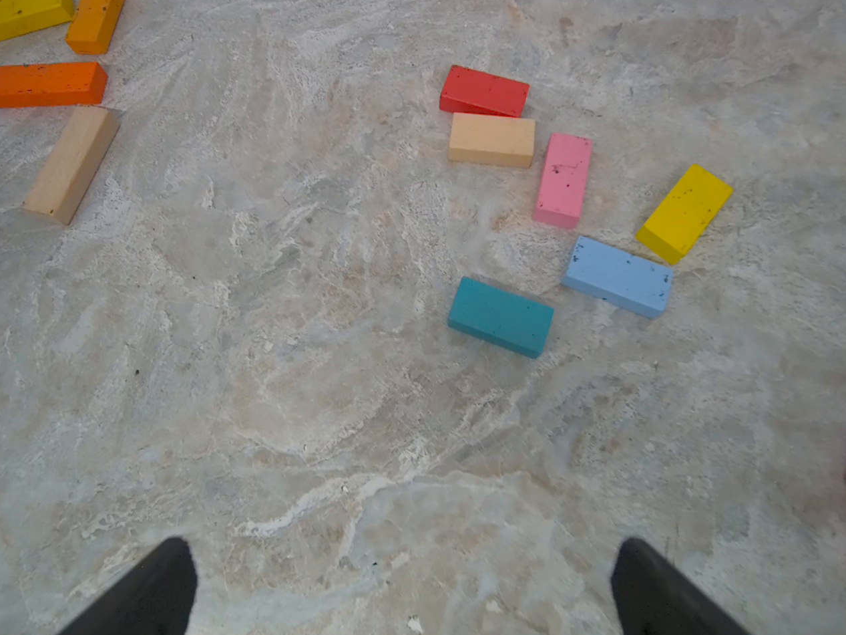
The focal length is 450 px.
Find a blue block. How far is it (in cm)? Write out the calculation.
Pixel: (491, 314)
Edges: (454, 301), (547, 334)
Span in the image = sqrt((547 - 454)^2 + (334 - 301)^2) = 99 px
True span: about 6.0 cm
Depth = focal length * true span / span in the image = 450 * 6.0 / 99 = 27.3 cm
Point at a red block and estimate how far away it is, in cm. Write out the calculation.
Pixel: (473, 91)
Edges: (444, 86), (523, 107)
Span in the image = sqrt((523 - 444)^2 + (107 - 86)^2) = 82 px
True span: about 6.1 cm
Depth = focal length * true span / span in the image = 450 * 6.1 / 82 = 33.5 cm
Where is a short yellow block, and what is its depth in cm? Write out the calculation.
Pixel: (687, 211)
Edges: (654, 252), (715, 177)
Span in the image = sqrt((715 - 654)^2 + (252 - 177)^2) = 97 px
True span: about 6.5 cm
Depth = focal length * true span / span in the image = 450 * 6.5 / 97 = 30.2 cm
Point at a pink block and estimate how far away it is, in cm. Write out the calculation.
Pixel: (563, 186)
Edges: (555, 225), (573, 135)
Span in the image = sqrt((573 - 555)^2 + (225 - 135)^2) = 92 px
True span: about 6.5 cm
Depth = focal length * true span / span in the image = 450 * 6.5 / 92 = 31.8 cm
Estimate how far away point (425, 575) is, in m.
0.25
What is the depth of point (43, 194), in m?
0.32
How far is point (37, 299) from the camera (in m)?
0.31
